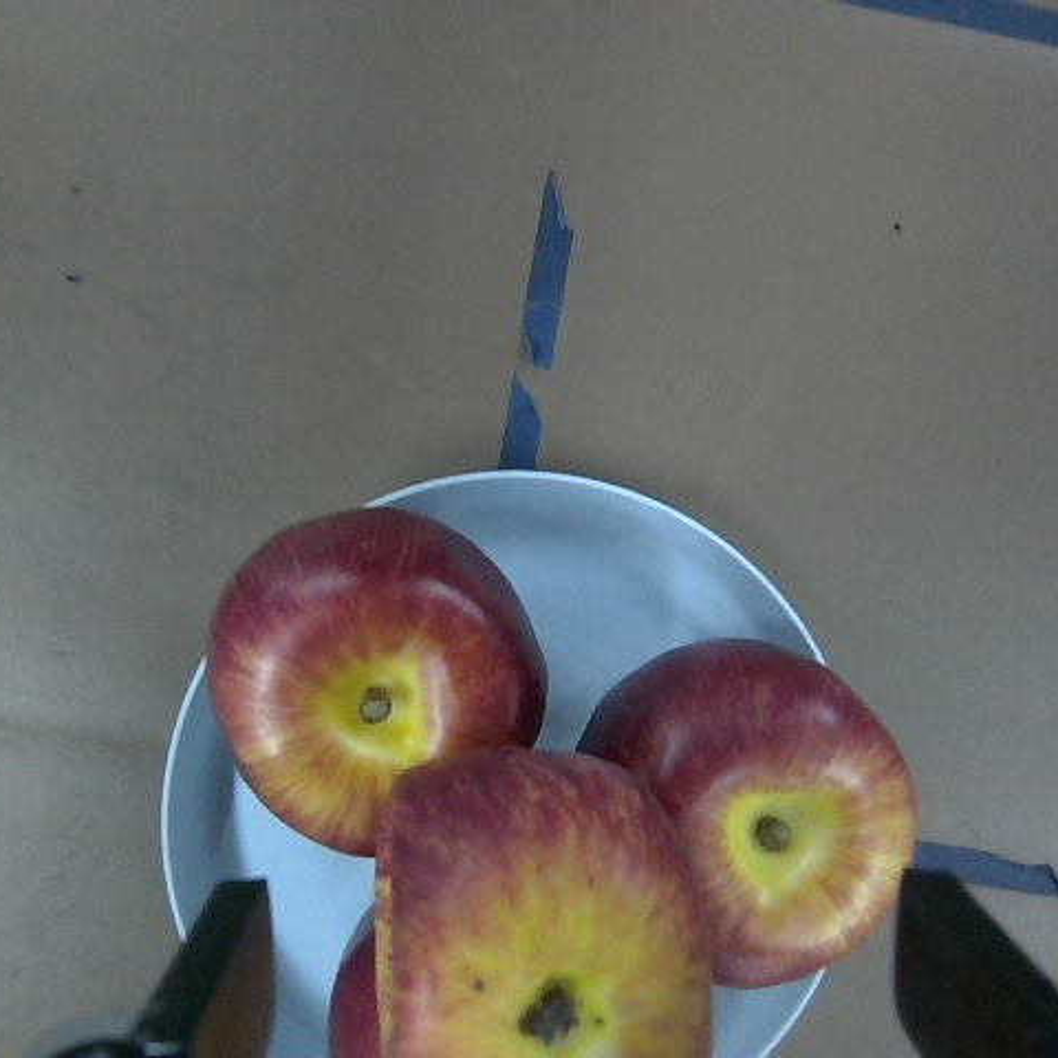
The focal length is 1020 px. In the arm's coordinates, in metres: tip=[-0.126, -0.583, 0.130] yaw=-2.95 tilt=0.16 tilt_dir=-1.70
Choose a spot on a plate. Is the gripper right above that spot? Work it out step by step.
Plate: at (618, 574)
Where the gripper would land: (578, 900)
Error right in the picture ~ 0.025 m
Error up in the picture ~ 0.052 m
Picture right, in the arm's axes = (cos(yaw), sin(yaw)) = (cos(-2.95), sin(-2.95)) = (-0.982, -0.190)
Picture up, in the arm's axes = (-sin(yaw), cos(yaw)) = (0.190, -0.982)
Move = error right * picture right + error up * picture up = 0.025 * (-0.982, -0.190) + 0.052 * (0.190, -0.982) = (-0.015, -0.056) m
Target = tip + move = (-0.126, -0.583) + (-0.015, -0.056) = (-0.141, -0.639) m
Distance to move = sqrt((-0.015)**2 + (-0.056)**2) = 0.058 m
Lined up (within 0.02 m)? 0.058 >= 0.02, so no
